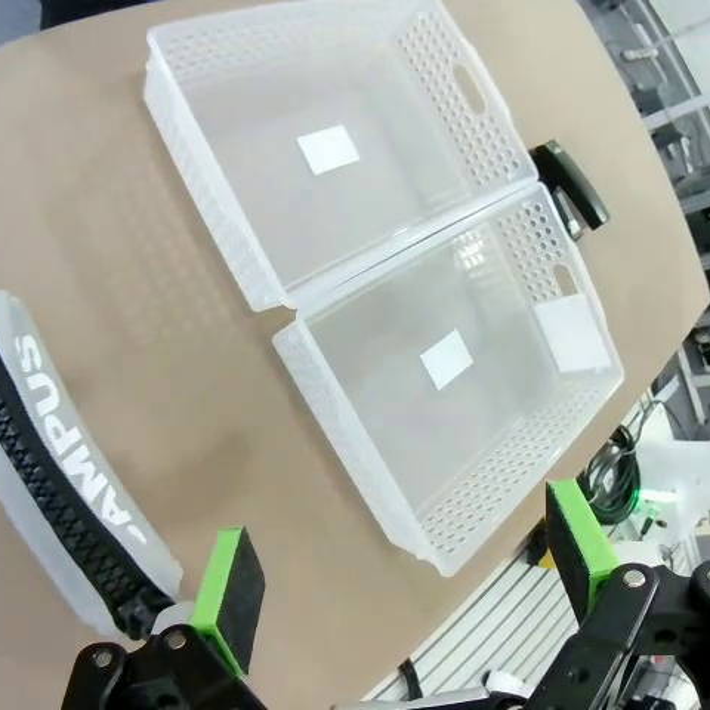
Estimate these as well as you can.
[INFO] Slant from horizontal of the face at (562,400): 84°
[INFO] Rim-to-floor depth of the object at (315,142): 71 mm
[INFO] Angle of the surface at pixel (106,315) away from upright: 90°
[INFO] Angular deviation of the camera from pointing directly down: 31°
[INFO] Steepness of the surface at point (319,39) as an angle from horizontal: 84°
